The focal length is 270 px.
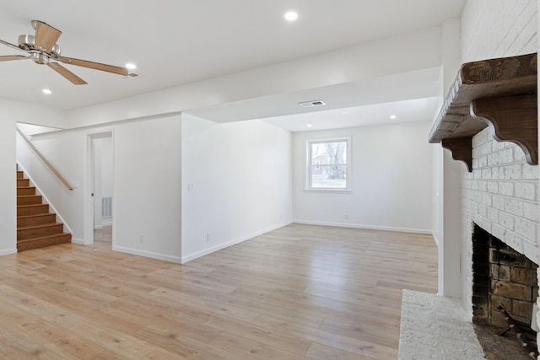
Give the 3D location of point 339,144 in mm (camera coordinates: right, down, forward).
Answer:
(1854, -944, 7250)

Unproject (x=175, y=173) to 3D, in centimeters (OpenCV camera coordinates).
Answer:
(-145, -10, 416)

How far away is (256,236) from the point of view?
5922 mm

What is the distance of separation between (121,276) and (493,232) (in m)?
3.86

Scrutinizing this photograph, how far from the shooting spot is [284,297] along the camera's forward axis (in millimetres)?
2879

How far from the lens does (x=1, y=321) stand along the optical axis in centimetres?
237

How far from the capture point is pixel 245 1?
2.14 metres

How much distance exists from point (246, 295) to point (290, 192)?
16.0 feet

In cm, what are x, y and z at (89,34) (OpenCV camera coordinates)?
(-173, -139, 261)

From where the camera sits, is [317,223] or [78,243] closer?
[78,243]

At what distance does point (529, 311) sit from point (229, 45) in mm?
3260

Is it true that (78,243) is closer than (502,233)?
No

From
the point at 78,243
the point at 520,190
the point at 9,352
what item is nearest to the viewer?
the point at 520,190

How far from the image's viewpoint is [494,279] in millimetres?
1934

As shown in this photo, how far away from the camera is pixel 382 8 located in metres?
2.25

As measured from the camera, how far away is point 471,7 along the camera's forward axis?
6.64 feet

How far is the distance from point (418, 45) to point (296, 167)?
531 centimetres

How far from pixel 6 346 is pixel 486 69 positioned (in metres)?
3.31

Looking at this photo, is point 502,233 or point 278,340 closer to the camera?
point 502,233

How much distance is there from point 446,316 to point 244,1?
3025 millimetres

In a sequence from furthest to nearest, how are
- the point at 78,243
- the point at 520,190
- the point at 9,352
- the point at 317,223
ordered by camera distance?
the point at 317,223 > the point at 78,243 > the point at 9,352 > the point at 520,190

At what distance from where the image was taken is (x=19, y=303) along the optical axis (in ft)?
9.00

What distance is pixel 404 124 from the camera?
6.38 metres
